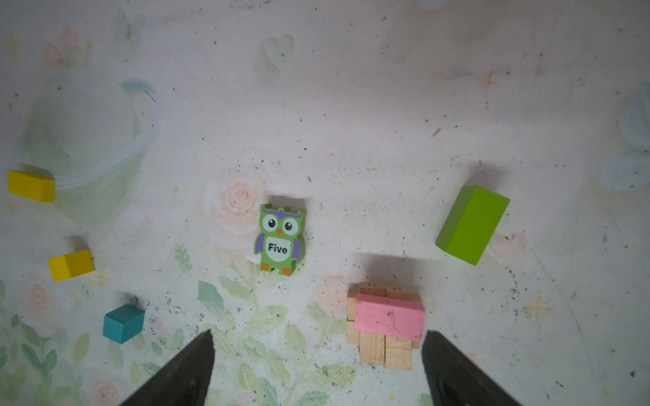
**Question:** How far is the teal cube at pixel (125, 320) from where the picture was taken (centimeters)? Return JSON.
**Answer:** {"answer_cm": 29.5}

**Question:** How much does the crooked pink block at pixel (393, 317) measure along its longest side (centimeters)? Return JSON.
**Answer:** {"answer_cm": 5.9}

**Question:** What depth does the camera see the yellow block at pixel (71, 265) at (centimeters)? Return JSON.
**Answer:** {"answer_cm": 30.0}

